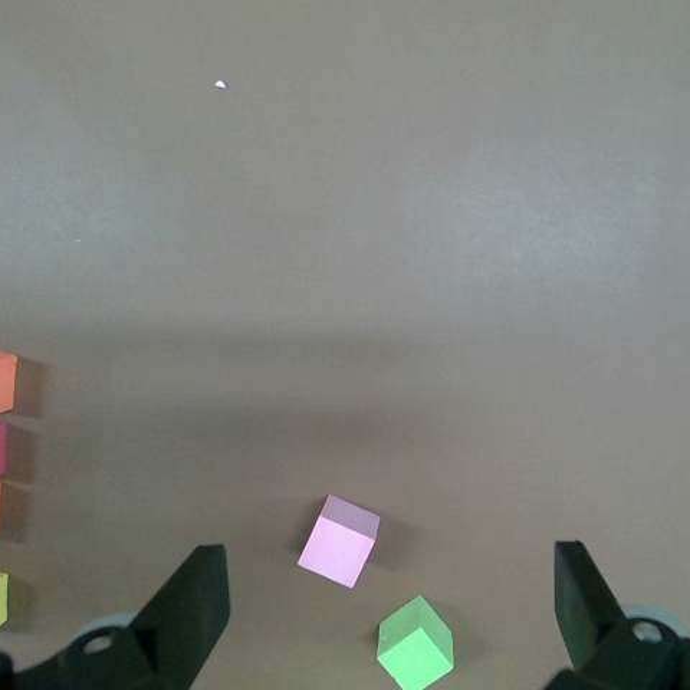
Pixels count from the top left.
What's the range from the camera to the green cube located at x=414, y=638? Roughly is fine.
Answer: 23 in, roughly.
